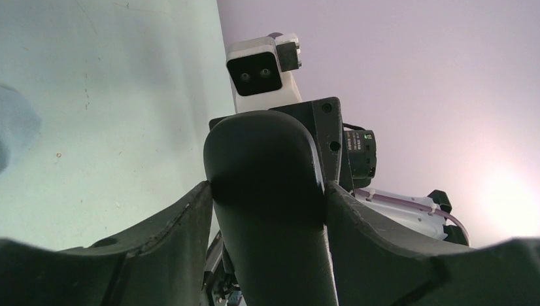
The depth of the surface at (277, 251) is 139 millimeters.
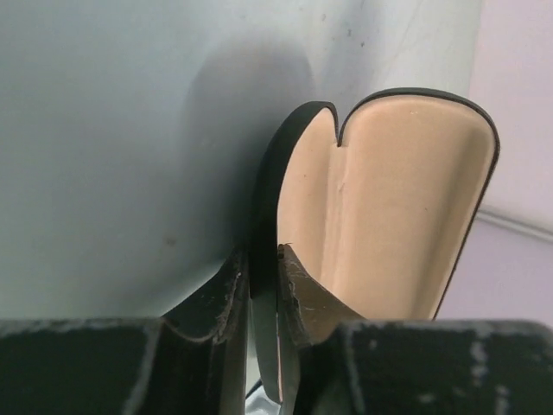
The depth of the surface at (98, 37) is 76 millimeters.
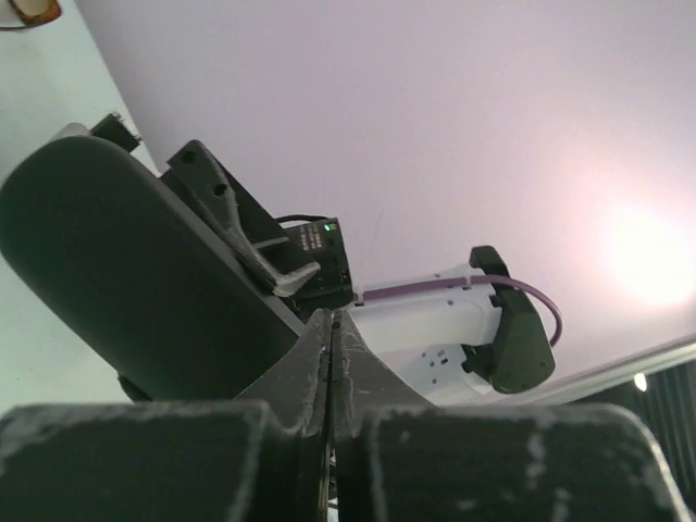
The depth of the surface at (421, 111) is 756 millimeters.
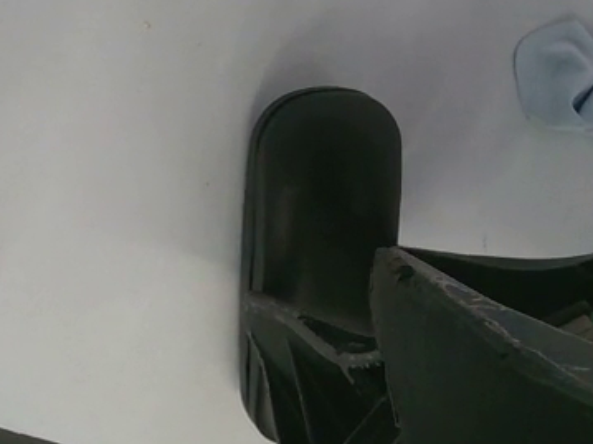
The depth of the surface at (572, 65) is 369 millimeters.
